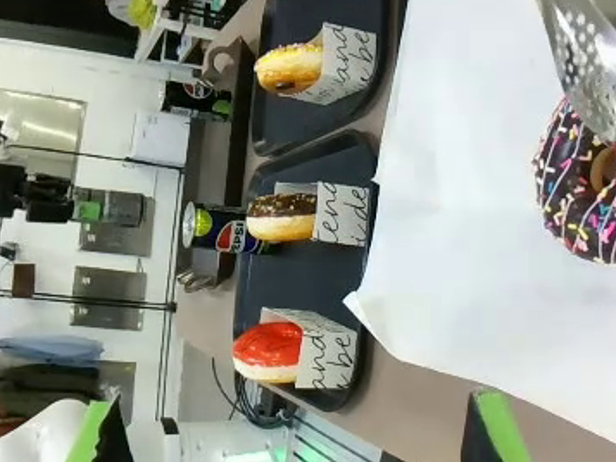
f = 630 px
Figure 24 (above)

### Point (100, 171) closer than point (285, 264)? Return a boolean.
False

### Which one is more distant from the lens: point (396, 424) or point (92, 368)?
point (92, 368)

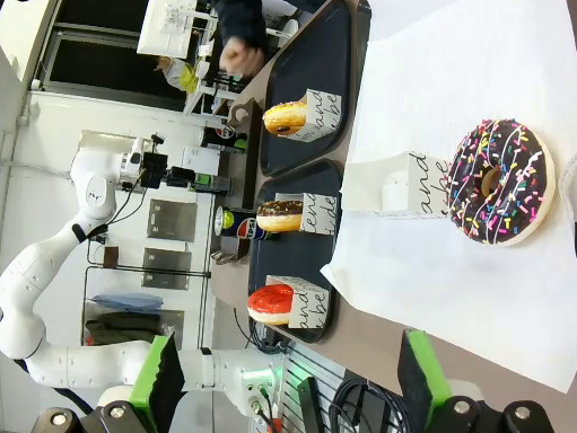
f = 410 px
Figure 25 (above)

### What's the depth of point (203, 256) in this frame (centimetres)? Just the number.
362

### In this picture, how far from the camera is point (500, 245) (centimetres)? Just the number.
27

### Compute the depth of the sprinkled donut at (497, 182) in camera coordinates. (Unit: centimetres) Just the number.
28

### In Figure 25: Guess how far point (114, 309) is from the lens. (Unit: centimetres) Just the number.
330

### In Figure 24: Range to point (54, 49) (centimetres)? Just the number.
335

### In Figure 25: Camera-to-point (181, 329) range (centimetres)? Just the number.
352

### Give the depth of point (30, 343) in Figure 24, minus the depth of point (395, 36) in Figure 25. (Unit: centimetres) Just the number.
283

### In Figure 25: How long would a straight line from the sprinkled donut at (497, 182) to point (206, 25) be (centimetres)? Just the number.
241

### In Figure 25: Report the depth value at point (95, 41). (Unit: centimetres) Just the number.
330

